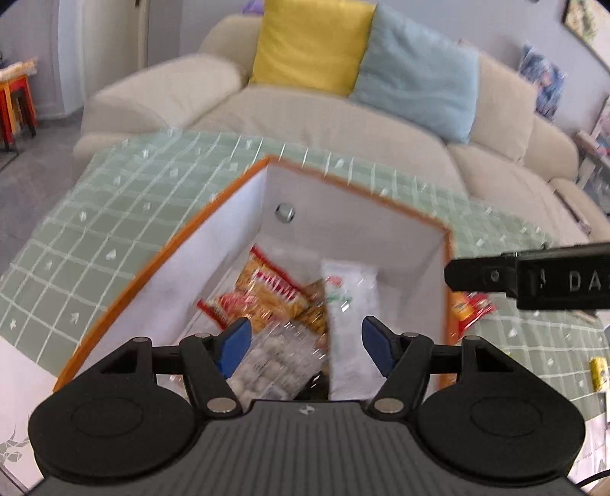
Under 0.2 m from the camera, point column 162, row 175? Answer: no
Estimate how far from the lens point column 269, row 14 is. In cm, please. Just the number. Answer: 73.6
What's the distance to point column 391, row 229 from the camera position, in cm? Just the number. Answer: 29.9
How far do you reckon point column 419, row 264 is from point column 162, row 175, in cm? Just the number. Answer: 41.9
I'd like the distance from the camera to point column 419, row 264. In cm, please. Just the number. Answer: 31.2
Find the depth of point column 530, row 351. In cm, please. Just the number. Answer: 31.4
